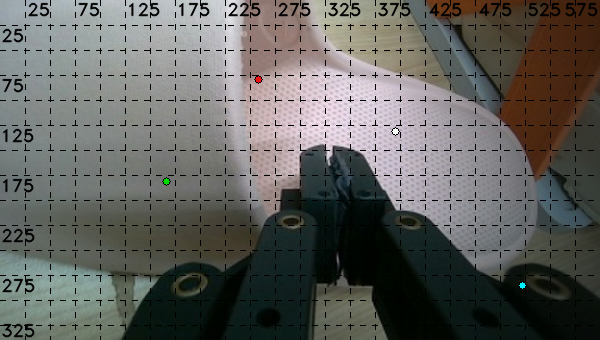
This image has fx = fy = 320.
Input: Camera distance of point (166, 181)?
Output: 8.2 cm
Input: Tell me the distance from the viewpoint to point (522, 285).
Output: 5.6 cm
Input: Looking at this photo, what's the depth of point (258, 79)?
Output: 13.5 cm
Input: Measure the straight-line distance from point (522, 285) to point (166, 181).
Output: 8.1 cm
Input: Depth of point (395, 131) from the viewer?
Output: 13.0 cm
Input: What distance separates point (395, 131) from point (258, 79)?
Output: 6.2 cm
